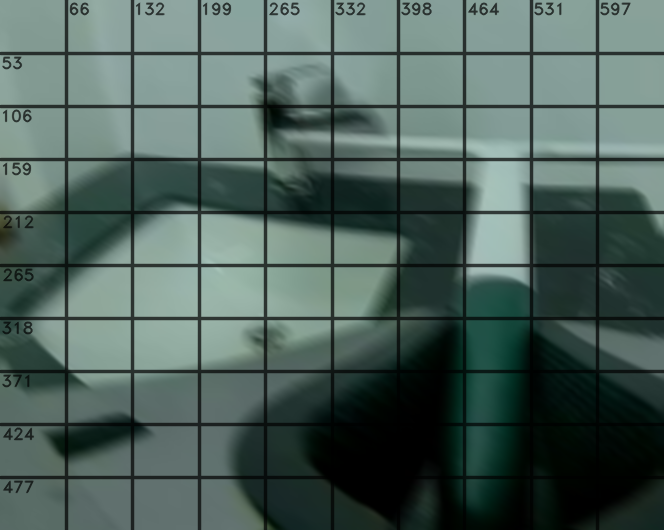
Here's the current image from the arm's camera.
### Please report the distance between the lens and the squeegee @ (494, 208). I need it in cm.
In this image, the depth of the squeegee @ (494, 208) is roughly 12.5cm.

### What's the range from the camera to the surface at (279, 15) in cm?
From the viewpoint of this photo, the surface at (279, 15) is 46.9cm away.

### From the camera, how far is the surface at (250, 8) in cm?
The camera sees the surface at (250, 8) at a depth of 48.5cm.

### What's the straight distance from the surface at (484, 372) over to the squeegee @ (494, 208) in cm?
The estimated distance from the squeegee @ (494, 208) to the surface at (484, 372) is 5.8cm.

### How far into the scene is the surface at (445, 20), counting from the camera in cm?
The surface at (445, 20) sits 35.9cm from the camera.

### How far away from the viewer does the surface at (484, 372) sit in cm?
The camera sees the surface at (484, 372) at a depth of 10.2cm.

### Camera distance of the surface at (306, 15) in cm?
The depth at the surface at (306, 15) is 44.9cm.

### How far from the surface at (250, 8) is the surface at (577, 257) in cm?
Taking depth into account, the surface at (577, 257) and the surface at (250, 8) are 55.2cm apart.

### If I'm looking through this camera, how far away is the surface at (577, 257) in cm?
The surface at (577, 257) has a depth from the camera of 31.5cm.

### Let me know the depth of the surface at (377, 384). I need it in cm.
The depth of the surface at (377, 384) is 8.6cm.

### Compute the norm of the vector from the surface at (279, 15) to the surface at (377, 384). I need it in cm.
The direct distance between the surface at (279, 15) and the surface at (377, 384) works out to 53.7cm.

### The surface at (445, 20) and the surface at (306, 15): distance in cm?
The vector from the surface at (445, 20) to the surface at (306, 15) has a length of 20.1cm.

